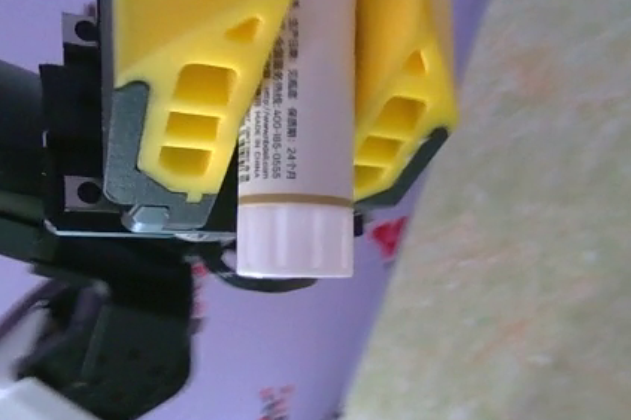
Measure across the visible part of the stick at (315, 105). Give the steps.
Physical size: about 2.0 cm
Edge pixels: (253, 105), (353, 106)
Apparent size = sqrt((353 - 253)^2 + (106 - 105)^2) = 100 px
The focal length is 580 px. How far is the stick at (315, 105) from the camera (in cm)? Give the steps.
Depth = focal length * physical size / apparent size = 580 * 2.0 / 100 = 11.6 cm
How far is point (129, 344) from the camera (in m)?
0.255
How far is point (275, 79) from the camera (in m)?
0.113
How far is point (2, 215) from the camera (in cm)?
22.2
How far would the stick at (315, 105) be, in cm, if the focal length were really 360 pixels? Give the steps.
Depth = focal length * physical size / apparent size = 360 * 2.0 / 100 = 7.2 cm
